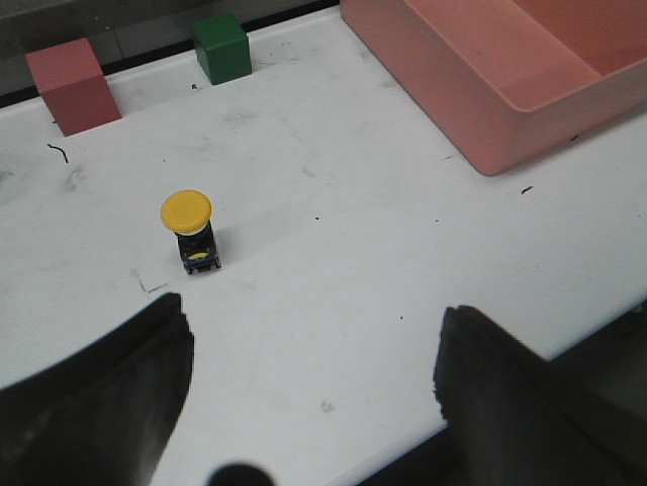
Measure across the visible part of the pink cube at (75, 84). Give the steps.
True size: about 5.6 cm
Endpoints: (43, 98), (102, 74)
Apparent size = sqrt((102 - 43)^2 + (98 - 74)^2) = 64 px
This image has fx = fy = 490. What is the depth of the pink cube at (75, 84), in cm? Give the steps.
Distance from the camera = focal length * true size / apparent size = 490 * 5.6 / 64 = 42.9 cm
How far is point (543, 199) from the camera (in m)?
0.480
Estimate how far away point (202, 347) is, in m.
0.388
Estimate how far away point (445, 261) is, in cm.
43.9
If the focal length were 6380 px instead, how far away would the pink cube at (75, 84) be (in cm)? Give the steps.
Distance from the camera = focal length * true size / apparent size = 6380 * 5.6 / 64 = 558.2 cm
